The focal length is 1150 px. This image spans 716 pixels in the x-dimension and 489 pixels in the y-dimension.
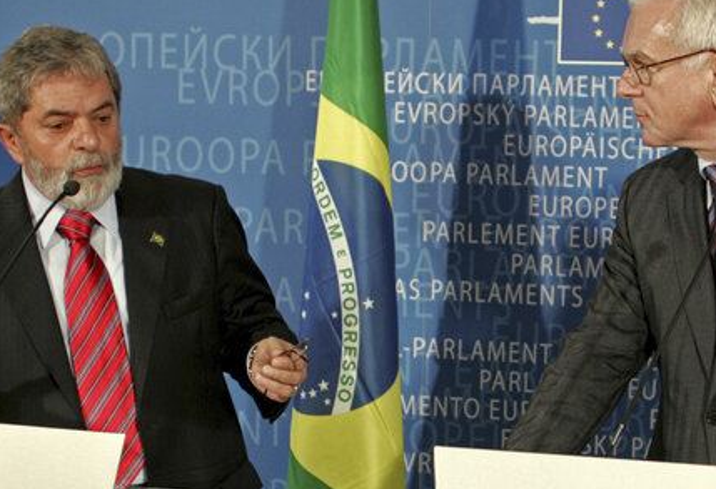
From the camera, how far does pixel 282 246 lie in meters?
3.95

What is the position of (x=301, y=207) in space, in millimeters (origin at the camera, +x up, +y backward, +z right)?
(124, -3955, -191)

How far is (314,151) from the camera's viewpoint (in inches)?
145

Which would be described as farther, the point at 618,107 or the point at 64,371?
the point at 618,107

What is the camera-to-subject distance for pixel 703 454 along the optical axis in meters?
2.21

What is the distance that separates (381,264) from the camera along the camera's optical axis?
3.47 m

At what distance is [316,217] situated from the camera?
3495 millimetres

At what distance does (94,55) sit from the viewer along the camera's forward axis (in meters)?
2.57

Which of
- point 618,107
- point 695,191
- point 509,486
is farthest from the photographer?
point 618,107

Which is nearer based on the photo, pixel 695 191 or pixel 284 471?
pixel 695 191

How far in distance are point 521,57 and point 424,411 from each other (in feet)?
3.97

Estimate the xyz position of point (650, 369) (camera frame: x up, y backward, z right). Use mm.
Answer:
(-237, -2136, 552)

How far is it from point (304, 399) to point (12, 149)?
4.04 ft

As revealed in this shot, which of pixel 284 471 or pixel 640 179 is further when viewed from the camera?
pixel 284 471

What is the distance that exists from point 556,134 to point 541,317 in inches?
23.7

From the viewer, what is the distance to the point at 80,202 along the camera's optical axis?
252cm

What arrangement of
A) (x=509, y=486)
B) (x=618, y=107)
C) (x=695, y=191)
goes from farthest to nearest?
(x=618, y=107) → (x=695, y=191) → (x=509, y=486)

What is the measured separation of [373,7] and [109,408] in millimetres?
1612

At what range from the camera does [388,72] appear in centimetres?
385

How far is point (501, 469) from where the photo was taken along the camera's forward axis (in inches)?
55.8

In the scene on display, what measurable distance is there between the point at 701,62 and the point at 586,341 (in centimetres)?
62

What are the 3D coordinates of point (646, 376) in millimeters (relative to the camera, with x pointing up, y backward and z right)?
(-243, -2081, 532)

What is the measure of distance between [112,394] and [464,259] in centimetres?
161
